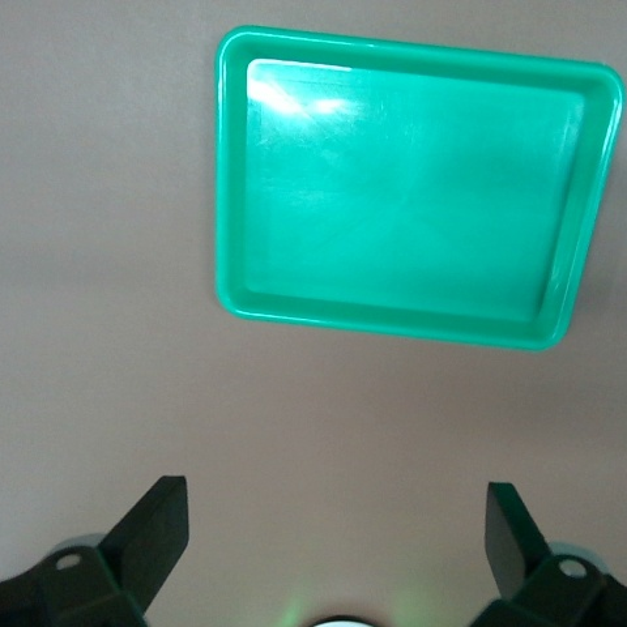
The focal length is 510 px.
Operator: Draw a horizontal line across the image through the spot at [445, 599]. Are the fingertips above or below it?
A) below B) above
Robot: B
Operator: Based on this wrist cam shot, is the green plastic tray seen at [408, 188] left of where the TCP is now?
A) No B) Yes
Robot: A
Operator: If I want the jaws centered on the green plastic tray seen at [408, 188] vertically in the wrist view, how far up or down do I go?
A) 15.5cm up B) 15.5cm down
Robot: A
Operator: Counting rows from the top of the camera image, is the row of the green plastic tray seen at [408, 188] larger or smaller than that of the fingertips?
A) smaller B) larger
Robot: A
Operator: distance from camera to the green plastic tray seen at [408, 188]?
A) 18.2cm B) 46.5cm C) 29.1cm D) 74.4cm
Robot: B
